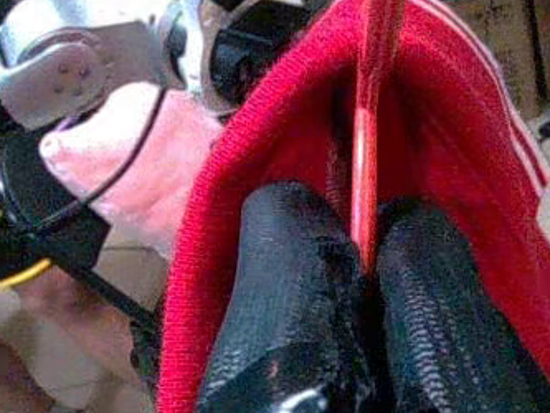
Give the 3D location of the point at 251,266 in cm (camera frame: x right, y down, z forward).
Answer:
(-0.2, 0.6, 7.2)

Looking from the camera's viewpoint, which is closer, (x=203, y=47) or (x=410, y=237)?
(x=410, y=237)

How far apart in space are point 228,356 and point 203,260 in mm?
43

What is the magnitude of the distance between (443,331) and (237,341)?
0.02m

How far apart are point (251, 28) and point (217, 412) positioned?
0.31m

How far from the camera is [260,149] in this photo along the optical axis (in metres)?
0.11

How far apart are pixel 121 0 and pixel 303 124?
296 millimetres

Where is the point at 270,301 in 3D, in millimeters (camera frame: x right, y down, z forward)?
(0, 9, 66)

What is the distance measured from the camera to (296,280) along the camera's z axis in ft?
0.22

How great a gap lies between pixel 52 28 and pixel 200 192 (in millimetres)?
284

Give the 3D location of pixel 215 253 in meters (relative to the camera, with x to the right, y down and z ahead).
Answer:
(-0.009, 0.007, 0.105)

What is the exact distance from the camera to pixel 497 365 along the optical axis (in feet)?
0.21

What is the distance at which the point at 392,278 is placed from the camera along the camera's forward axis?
72 millimetres

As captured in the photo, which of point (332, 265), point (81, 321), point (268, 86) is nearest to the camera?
point (332, 265)

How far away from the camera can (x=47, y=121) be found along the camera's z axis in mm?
385

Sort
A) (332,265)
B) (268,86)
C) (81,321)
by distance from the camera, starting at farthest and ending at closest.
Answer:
(81,321) > (268,86) > (332,265)

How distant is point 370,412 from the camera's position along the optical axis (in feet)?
0.20

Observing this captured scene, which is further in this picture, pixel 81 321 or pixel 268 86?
pixel 81 321

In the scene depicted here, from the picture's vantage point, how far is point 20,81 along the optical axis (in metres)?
0.36

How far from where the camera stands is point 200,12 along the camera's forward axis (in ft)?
1.10

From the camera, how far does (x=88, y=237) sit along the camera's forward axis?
0.90m

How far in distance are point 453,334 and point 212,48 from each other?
30.4cm
